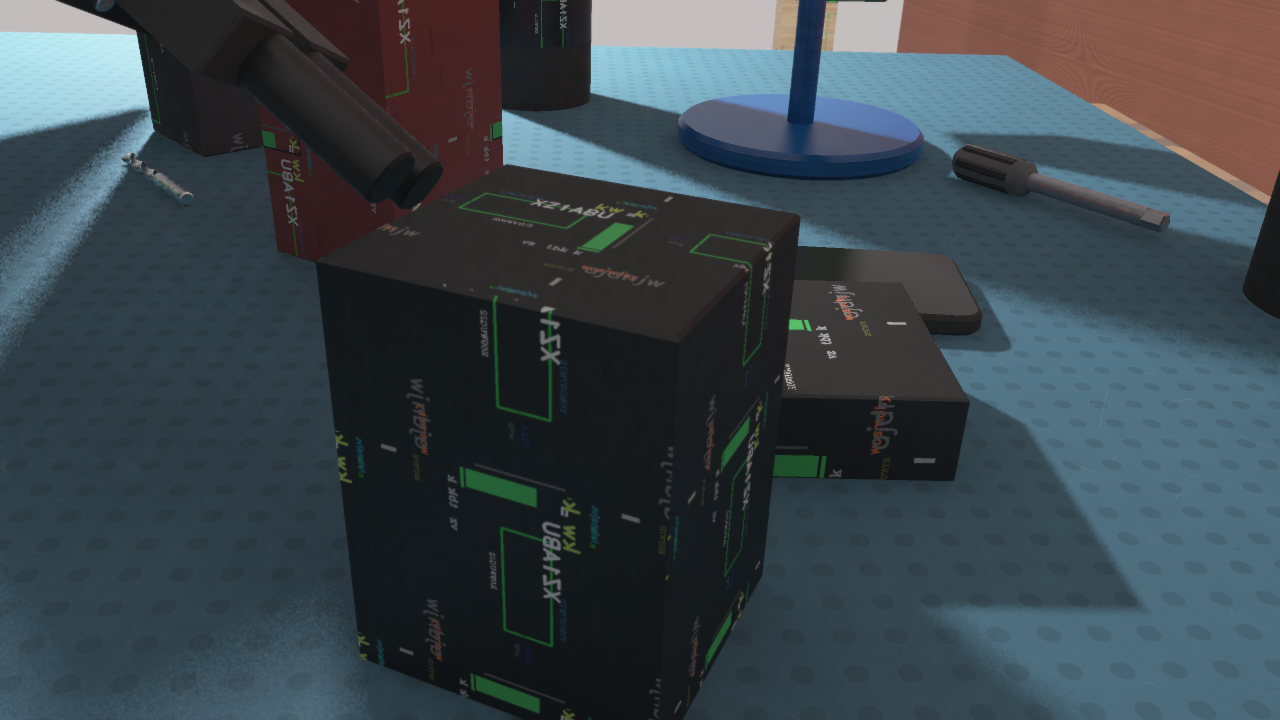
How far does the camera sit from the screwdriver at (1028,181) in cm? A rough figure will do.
Roughly 55 cm.
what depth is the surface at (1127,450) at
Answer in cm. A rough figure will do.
34 cm from the camera.
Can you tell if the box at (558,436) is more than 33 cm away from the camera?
No
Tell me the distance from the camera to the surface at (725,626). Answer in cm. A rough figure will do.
The camera is 25 cm from the surface at (725,626).
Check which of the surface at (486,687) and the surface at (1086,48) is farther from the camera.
The surface at (1086,48) is farther.
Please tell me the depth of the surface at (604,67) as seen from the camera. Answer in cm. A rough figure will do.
Its depth is about 81 cm.
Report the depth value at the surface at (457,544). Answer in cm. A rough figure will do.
Roughly 21 cm from the viewpoint.
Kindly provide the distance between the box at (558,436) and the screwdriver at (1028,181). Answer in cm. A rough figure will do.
That's roughly 43 cm.
